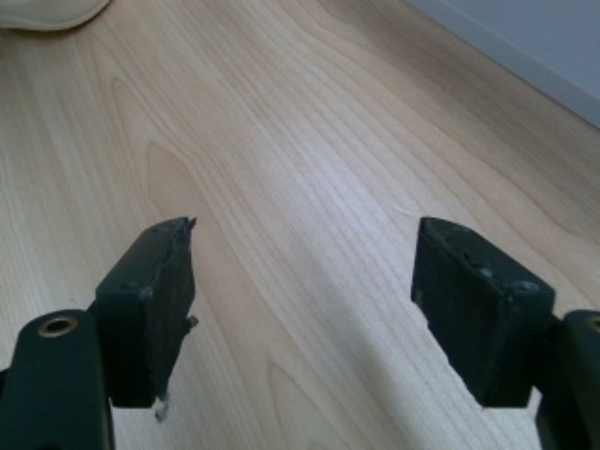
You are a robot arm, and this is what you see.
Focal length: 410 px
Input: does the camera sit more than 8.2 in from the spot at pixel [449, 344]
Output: Nope
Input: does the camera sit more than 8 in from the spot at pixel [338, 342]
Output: Nope
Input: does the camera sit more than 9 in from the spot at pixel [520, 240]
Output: Nope
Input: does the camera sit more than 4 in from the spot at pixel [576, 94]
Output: Yep
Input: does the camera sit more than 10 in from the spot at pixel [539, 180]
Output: Nope
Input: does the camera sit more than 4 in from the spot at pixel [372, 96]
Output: Yep
